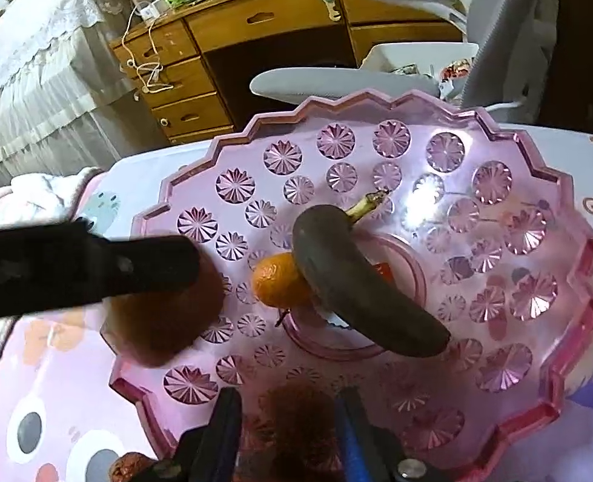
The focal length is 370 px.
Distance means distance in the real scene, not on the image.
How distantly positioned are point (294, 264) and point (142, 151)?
1.465 m

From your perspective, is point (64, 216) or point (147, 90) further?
point (147, 90)

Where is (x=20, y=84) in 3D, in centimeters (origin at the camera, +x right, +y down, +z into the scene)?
(-123.6, -78.7, 124.9)

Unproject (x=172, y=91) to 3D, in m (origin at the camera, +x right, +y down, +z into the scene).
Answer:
(-0.452, -0.573, 1.258)

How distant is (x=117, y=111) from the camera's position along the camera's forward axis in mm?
1322

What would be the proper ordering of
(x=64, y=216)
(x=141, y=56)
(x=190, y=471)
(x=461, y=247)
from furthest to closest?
(x=141, y=56) > (x=64, y=216) > (x=461, y=247) > (x=190, y=471)

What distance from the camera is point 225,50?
1219 millimetres

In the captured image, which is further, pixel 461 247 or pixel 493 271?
pixel 461 247

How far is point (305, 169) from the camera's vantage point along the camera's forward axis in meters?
0.285

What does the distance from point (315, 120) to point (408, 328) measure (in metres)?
0.181

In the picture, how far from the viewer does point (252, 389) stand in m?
0.180

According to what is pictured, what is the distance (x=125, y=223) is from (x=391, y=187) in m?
0.279

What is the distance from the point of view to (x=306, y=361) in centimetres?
20.8

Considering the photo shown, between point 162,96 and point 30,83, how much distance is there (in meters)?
0.667

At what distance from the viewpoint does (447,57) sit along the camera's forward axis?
70.8cm

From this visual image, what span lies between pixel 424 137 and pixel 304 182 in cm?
9.7

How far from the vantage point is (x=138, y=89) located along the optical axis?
126.2 cm

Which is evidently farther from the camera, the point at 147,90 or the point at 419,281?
the point at 147,90

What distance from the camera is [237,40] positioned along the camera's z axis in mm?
1057

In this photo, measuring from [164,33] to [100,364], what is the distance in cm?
117.3

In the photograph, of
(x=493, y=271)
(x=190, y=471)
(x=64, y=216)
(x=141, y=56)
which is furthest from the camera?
(x=141, y=56)

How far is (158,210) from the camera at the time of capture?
249mm

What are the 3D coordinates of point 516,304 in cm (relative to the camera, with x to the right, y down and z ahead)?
(11.2, 2.8, 16.3)
